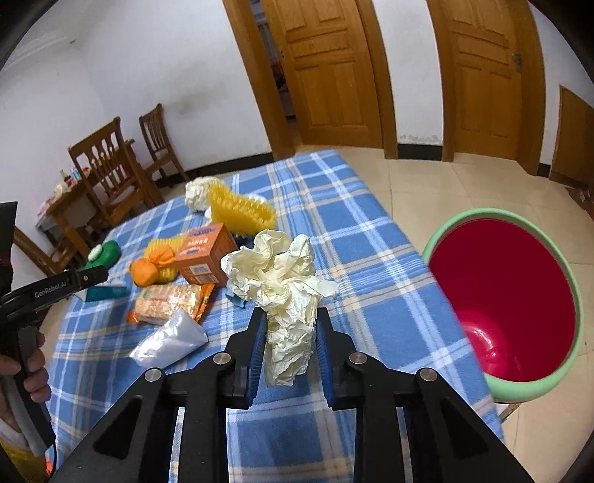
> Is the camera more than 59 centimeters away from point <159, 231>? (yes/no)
no
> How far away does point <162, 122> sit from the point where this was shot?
Estimated at 170.3 centimeters.
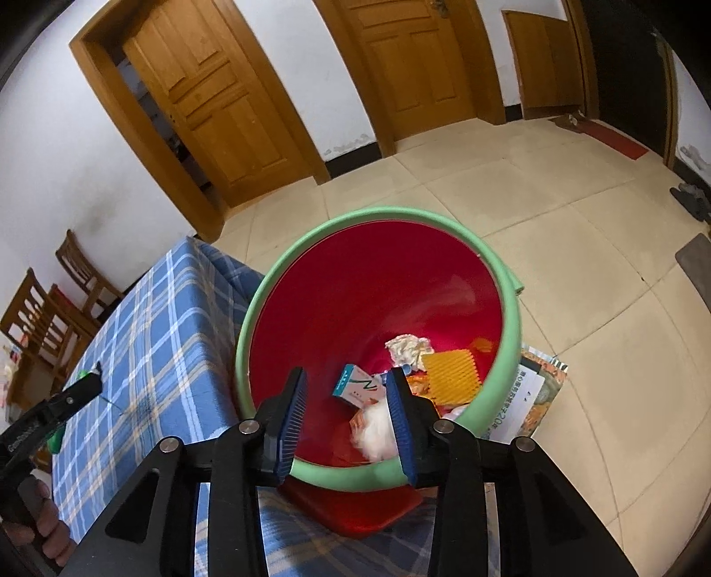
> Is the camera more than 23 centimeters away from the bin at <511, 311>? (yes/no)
no
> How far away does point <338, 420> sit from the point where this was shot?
Estimated at 33.5 centimeters.
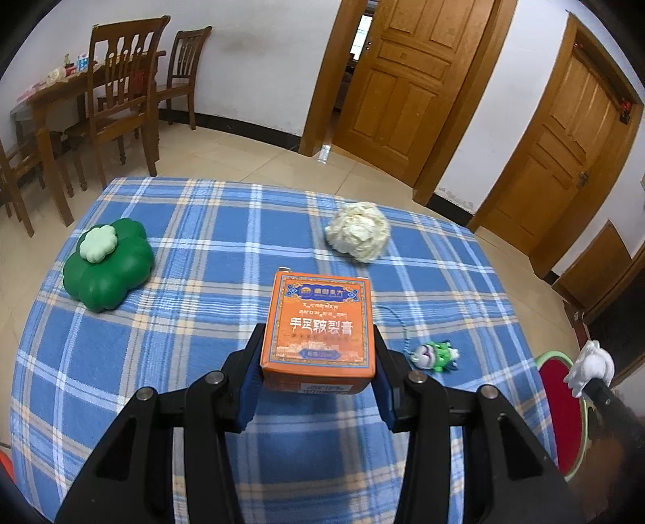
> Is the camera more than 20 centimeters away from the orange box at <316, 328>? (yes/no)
no
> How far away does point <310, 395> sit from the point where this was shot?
Estimated at 15.2 centimeters.
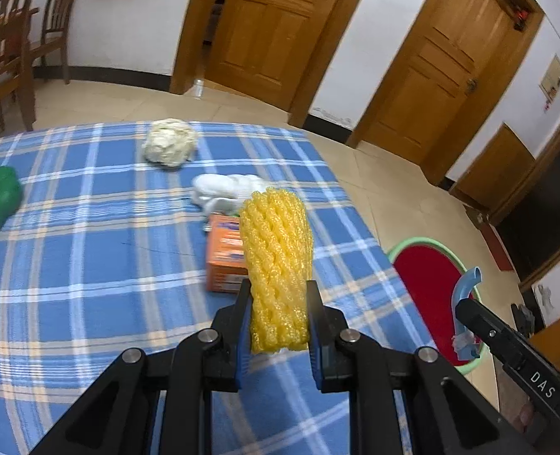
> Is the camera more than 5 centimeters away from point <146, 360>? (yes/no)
yes
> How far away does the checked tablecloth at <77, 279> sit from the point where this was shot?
Estimated at 16.4 centimeters.
